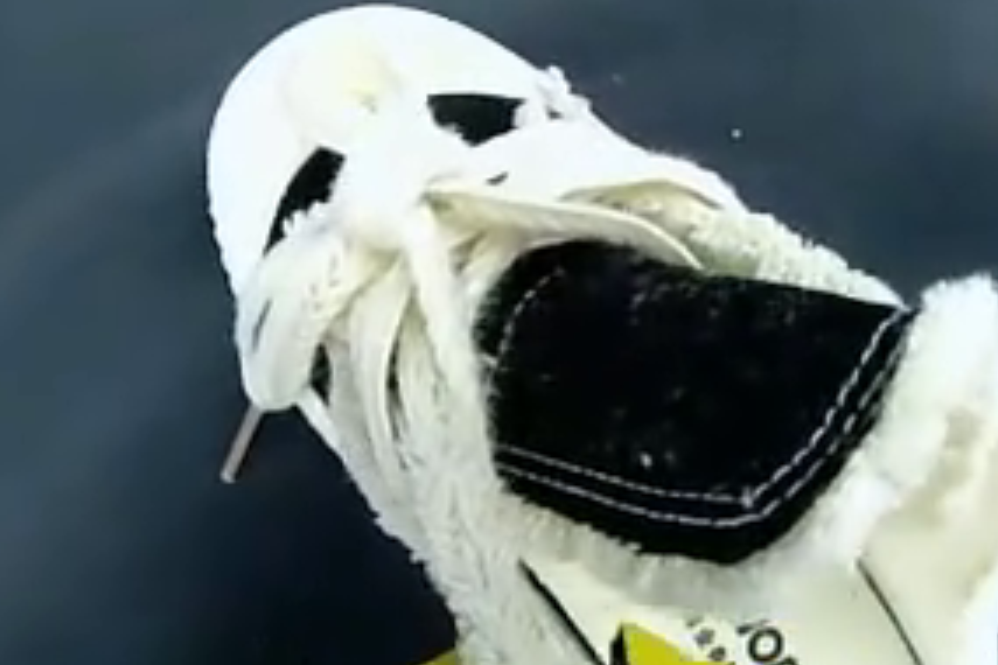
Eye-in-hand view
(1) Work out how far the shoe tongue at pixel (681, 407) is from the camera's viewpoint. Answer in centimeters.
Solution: ~7.9 centimeters.
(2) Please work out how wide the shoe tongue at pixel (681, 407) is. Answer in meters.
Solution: ~0.033 meters.
